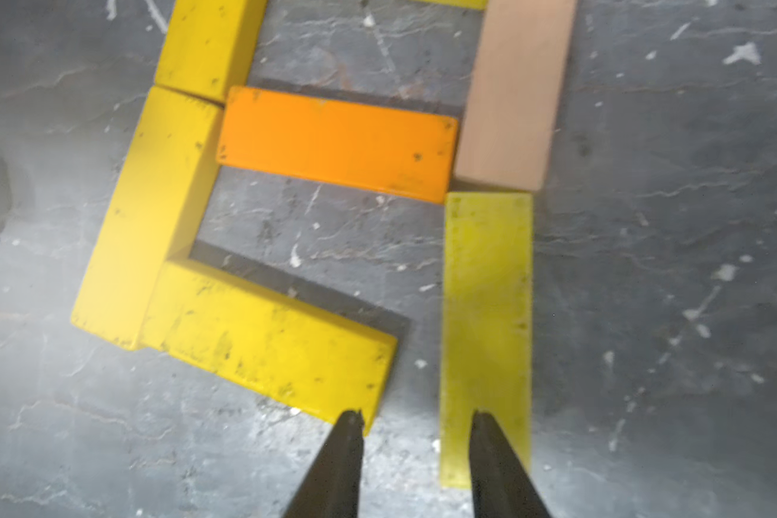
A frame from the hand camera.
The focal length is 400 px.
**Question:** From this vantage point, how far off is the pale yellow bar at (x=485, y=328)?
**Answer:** around 13.1 centimeters

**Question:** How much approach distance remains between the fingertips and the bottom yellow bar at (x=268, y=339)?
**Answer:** around 4.3 centimeters

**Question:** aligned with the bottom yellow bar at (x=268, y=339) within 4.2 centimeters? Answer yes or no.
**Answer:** no

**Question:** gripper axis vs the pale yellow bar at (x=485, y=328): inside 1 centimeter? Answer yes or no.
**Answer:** no

